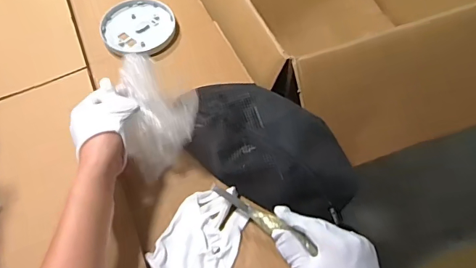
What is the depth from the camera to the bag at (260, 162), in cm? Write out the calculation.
Edges: (197, 111), (354, 197)
Actual span across the line of sight ≈ 25.0 cm
Span in pixels = √((354 − 197)² + (197 − 111)²) = 179 px
Focal length ≈ 410 px
Distance = focal length × actual span ÷ span in pixels = 410 × 25.0 ÷ 179 = 57.3 cm
